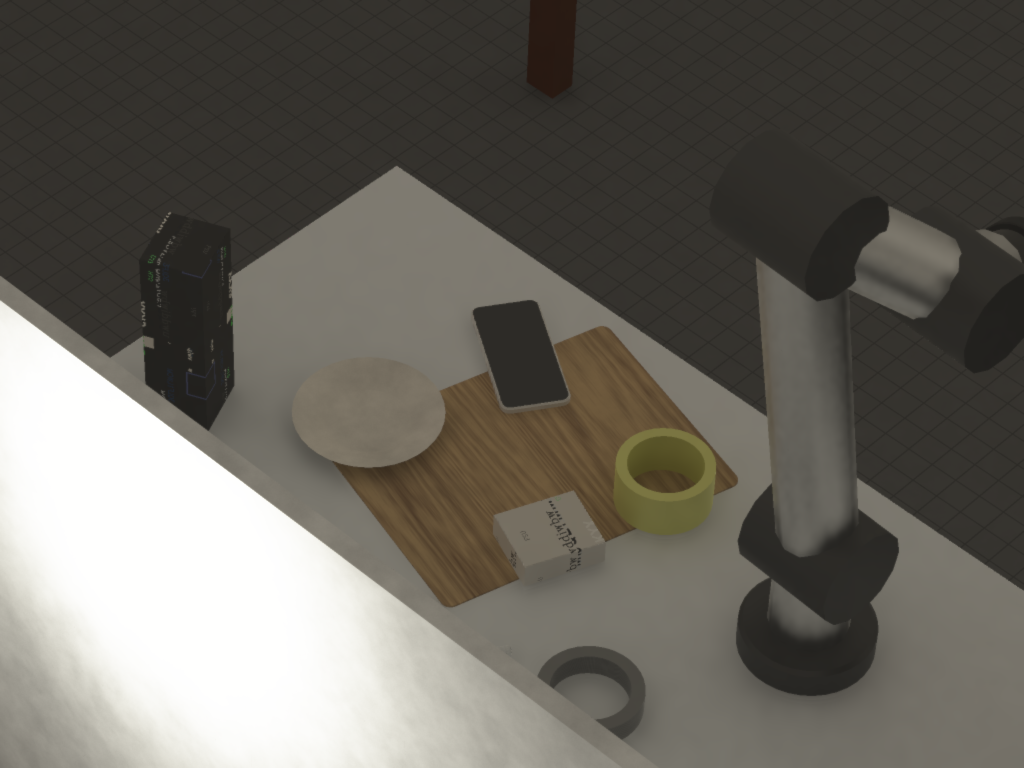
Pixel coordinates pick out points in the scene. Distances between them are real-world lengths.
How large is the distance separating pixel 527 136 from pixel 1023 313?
6.604 feet

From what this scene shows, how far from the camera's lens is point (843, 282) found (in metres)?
3.190

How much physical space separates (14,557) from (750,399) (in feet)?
5.060

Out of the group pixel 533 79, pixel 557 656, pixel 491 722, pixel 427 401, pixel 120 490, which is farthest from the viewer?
pixel 533 79

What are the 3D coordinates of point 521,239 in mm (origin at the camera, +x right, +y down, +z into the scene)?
(12, -189, 5084)

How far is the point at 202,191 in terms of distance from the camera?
5.130 m

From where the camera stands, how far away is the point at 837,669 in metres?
3.597

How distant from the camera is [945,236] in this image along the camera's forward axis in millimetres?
3247

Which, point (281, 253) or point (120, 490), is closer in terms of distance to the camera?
point (120, 490)

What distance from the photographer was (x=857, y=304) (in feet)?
16.465

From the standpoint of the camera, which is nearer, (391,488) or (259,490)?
(259,490)

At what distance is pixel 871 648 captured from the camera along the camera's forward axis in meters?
3.619

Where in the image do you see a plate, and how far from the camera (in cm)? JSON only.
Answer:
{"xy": [368, 412], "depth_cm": 384.9}

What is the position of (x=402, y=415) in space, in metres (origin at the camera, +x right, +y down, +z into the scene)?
(-0.109, 0.031, 3.847)

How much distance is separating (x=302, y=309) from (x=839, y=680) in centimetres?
71.8

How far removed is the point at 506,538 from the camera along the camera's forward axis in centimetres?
370.8

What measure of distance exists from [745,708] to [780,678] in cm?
4.3

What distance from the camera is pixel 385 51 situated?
534.0cm
